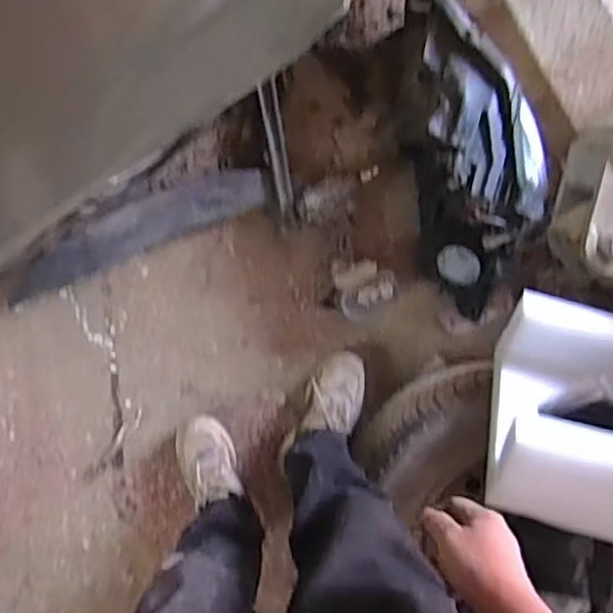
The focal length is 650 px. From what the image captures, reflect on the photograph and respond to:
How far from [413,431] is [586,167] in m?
0.54

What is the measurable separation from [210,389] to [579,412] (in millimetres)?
665

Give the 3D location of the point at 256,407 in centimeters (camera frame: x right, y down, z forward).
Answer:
(-9.9, 19.4, 129.9)

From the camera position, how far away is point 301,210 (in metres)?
1.18

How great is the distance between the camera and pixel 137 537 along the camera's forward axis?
133.4 centimetres

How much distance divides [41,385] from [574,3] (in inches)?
49.12

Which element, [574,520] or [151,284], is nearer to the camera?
[574,520]

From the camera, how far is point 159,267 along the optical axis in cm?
122.6

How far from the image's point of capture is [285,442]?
130.5cm

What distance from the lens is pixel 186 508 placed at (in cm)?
132.5

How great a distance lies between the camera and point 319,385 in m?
1.26

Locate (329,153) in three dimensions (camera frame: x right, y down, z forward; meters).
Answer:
(0.043, -0.295, 1.218)

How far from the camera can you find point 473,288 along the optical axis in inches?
47.42

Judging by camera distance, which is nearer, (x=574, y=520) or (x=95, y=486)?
(x=574, y=520)

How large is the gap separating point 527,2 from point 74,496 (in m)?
1.29

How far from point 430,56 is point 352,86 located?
0.18 metres

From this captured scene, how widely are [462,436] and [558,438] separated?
19.5 cm

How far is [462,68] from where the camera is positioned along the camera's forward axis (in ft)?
3.40

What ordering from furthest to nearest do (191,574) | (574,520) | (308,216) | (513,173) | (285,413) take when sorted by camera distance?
(285,413)
(308,216)
(513,173)
(574,520)
(191,574)

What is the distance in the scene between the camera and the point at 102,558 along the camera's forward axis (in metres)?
1.34

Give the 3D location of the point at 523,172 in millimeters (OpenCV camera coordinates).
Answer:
(357, -223, 1063)

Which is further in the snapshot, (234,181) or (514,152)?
(234,181)

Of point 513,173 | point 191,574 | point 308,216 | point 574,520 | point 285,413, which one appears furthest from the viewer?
point 285,413
